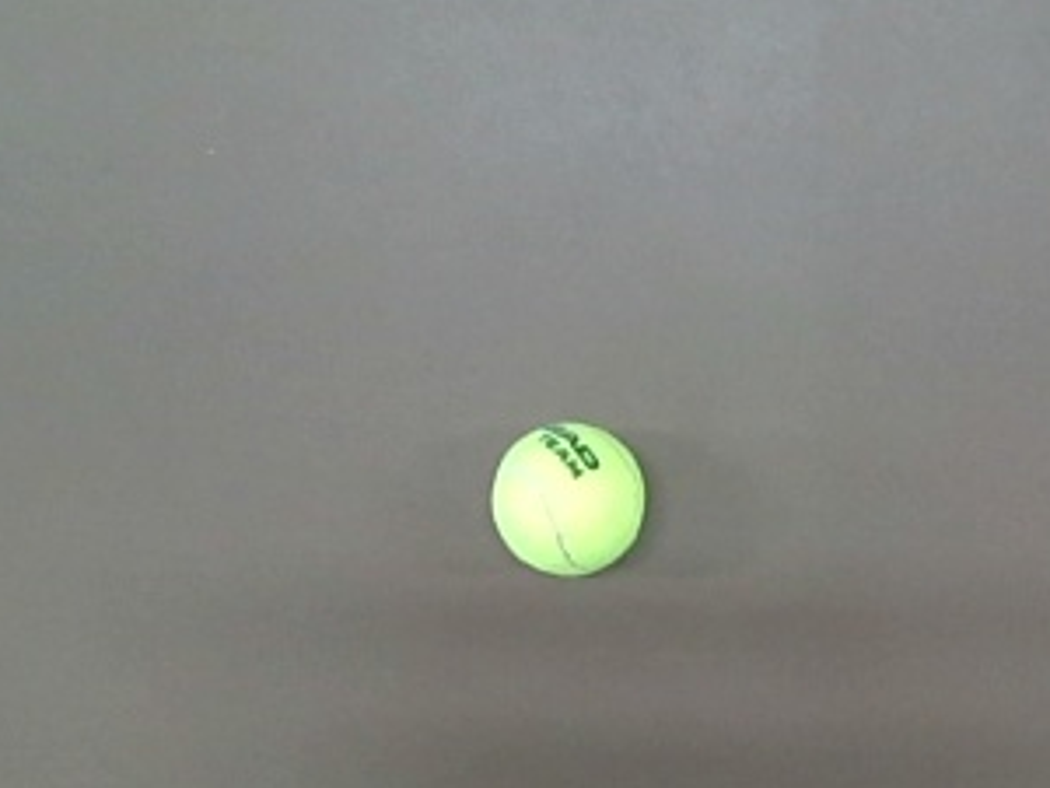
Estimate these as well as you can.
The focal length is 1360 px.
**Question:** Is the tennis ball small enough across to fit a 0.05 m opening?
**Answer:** No.

